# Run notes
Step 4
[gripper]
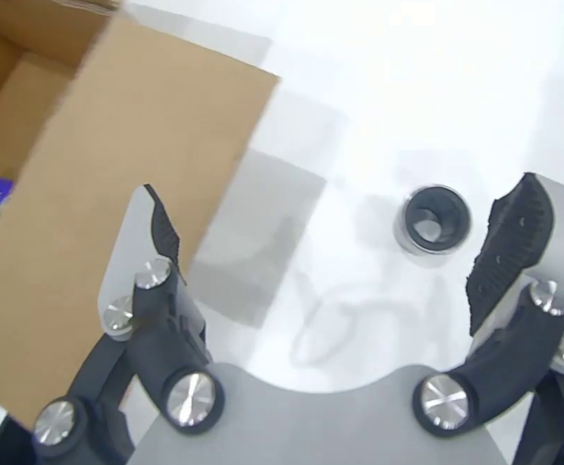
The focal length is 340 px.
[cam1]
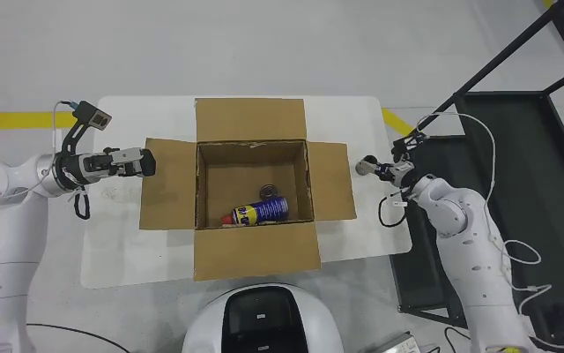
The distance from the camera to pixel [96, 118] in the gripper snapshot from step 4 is 0.198 metres.
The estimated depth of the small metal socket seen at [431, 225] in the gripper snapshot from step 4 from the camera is 0.256 metres.
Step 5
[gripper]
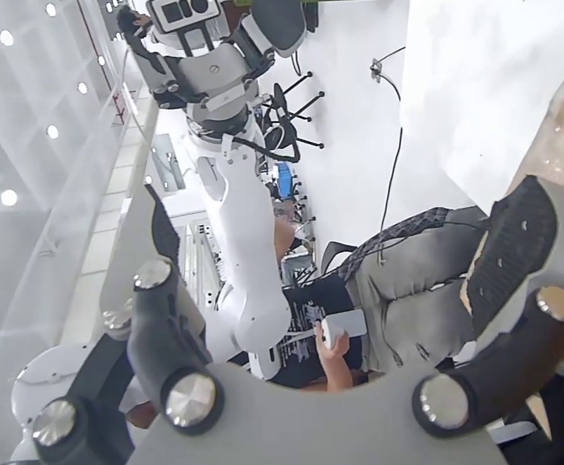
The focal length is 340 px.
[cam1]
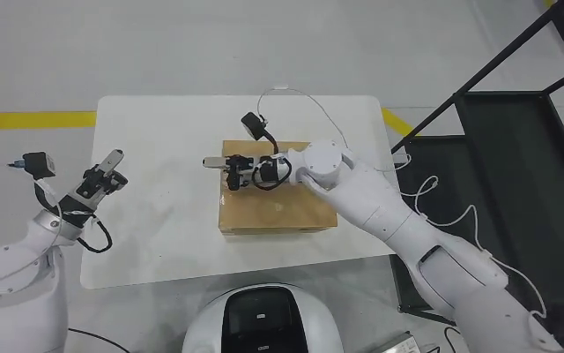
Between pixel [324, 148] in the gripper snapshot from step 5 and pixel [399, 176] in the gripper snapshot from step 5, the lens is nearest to pixel [399, 176] in the gripper snapshot from step 5.
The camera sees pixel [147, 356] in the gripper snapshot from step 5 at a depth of 0.075 metres.
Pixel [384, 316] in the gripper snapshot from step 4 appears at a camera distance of 0.303 metres.
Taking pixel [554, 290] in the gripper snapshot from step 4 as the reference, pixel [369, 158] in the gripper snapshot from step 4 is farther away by 0.251 metres.
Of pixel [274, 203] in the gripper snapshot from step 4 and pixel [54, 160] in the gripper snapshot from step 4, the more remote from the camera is pixel [274, 203] in the gripper snapshot from step 4.
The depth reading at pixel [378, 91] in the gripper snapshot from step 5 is 1.849 metres.
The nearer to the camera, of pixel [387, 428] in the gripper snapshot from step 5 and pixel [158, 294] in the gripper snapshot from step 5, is pixel [387, 428] in the gripper snapshot from step 5.
